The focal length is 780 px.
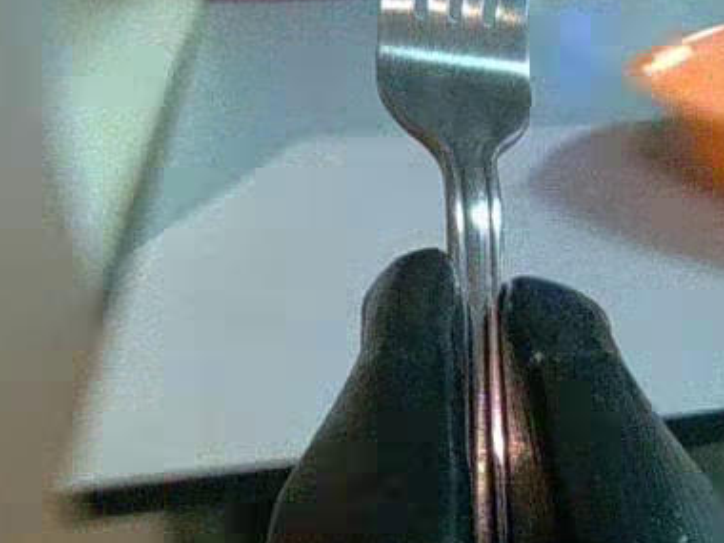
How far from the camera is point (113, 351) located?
0.290 meters

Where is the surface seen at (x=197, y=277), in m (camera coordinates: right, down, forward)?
(-0.070, 0.002, 0.337)

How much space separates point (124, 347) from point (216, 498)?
8.0 centimetres

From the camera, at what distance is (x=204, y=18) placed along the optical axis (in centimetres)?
80.9

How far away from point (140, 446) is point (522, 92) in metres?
0.179

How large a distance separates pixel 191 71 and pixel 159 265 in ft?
1.071

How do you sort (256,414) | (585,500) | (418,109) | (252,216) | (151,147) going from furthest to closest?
(151,147) > (252,216) > (256,414) > (418,109) > (585,500)

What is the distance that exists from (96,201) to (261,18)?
20.51 inches

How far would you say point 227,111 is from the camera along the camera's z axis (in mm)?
533

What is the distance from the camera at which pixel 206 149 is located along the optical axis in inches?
18.66

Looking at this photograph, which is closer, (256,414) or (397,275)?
(397,275)

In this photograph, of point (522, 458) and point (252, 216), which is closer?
point (522, 458)

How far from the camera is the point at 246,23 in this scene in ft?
2.580

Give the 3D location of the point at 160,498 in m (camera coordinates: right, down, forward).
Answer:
(-0.060, 0.068, 0.236)

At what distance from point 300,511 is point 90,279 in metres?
0.278

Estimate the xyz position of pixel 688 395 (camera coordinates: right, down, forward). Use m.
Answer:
(0.112, 0.042, 0.257)

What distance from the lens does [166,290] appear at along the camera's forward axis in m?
0.327

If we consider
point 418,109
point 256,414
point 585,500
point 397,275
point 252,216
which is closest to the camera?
point 585,500

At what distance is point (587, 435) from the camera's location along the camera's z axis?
63mm

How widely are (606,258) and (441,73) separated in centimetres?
24.3

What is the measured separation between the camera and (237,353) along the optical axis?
0.288 meters

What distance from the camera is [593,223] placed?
14.54 inches

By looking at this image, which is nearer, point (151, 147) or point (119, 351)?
point (119, 351)
